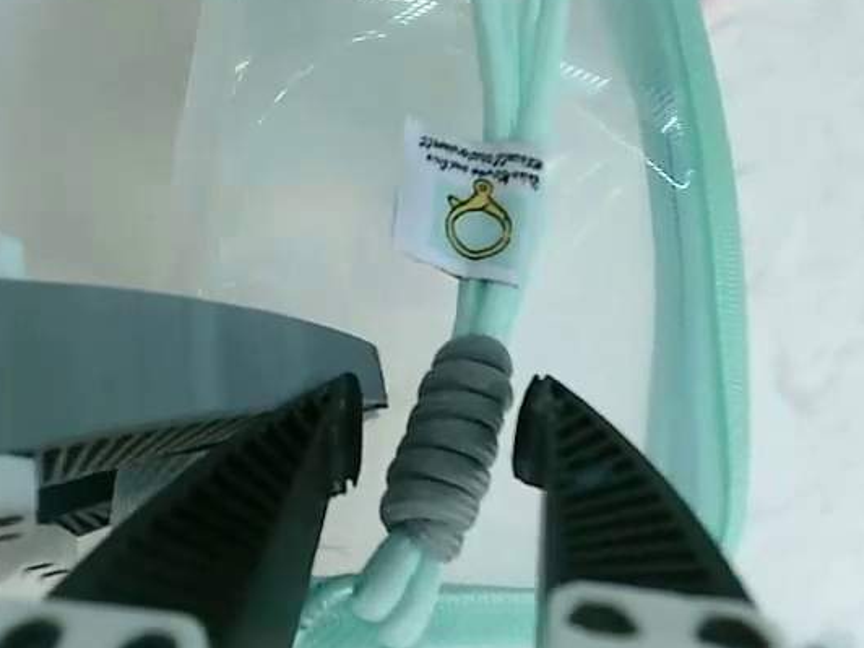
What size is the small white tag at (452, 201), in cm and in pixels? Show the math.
Physical span ≈ 3.0 cm
Opposite edges: (399, 189), (543, 223)
Span in the image = √((543 - 399)² + (223 - 189)²) = 148 px
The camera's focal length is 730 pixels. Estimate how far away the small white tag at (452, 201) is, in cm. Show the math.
Distance = focal length · physical span / span in the image = 730 · 3.0 / 148 = 14.8 cm
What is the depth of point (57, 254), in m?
0.231
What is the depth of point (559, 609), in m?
0.077
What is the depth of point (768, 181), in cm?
24.0
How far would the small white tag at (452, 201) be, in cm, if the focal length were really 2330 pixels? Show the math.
Distance = focal length · physical span / span in the image = 2330 · 3.0 / 148 = 47.2 cm
